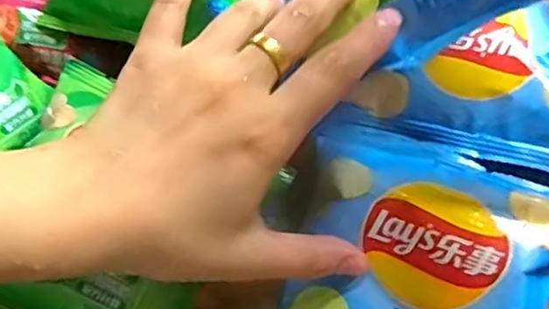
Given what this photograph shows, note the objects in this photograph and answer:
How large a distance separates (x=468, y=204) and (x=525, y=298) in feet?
0.136

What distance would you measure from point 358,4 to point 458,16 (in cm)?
4.0

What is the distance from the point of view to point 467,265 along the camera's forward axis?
0.261 metres

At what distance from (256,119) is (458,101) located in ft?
0.349

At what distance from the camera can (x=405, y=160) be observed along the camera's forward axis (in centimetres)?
28.9

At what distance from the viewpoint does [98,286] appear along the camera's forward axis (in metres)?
0.263

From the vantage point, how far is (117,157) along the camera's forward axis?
225 millimetres

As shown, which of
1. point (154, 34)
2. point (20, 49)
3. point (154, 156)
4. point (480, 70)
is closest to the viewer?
point (154, 156)

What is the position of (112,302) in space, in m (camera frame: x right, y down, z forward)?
(-0.067, 0.062, 0.262)

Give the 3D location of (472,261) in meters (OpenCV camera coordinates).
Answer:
(0.077, 0.042, 0.261)

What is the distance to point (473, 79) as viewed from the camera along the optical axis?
294 mm

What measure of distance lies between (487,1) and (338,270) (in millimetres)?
119

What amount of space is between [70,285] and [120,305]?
0.081ft

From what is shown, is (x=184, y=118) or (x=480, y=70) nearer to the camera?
(x=184, y=118)

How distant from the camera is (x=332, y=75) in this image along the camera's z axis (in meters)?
0.249

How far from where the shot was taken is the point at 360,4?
0.276 meters

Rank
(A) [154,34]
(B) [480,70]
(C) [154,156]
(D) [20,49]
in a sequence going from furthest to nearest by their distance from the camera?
(D) [20,49], (B) [480,70], (A) [154,34], (C) [154,156]

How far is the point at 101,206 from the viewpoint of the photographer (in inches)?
8.49

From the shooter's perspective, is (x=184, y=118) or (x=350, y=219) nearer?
(x=184, y=118)

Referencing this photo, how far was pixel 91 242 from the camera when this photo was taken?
216 millimetres

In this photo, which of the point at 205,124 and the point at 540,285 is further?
the point at 540,285

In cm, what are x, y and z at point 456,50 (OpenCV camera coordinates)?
(7.9, -4.6, 29.7)

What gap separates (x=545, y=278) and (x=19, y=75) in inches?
10.31
